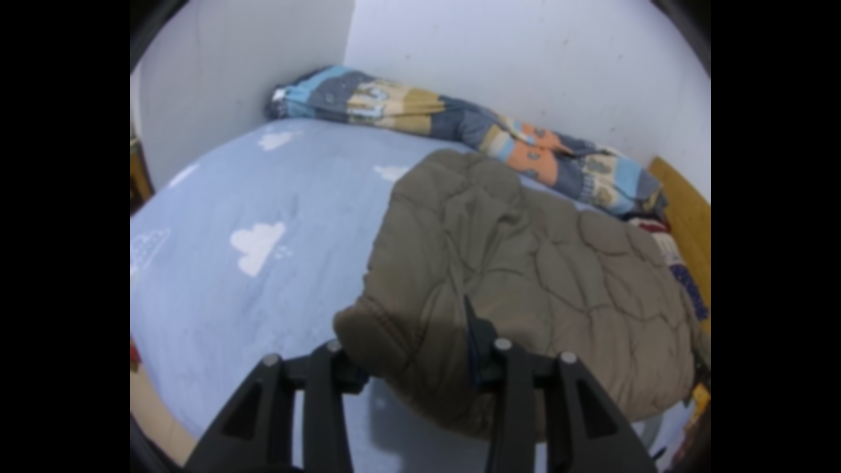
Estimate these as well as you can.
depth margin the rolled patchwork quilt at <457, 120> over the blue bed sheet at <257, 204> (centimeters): 30
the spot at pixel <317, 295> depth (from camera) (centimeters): 23
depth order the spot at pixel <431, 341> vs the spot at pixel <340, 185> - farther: spot at pixel <340, 185>
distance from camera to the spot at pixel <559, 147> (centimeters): 64
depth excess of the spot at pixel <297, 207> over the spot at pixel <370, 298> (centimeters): 23
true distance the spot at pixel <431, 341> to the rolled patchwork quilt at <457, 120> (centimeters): 67
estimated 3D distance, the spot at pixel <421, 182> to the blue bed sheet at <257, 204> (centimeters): 31
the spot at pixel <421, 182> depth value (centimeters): 17
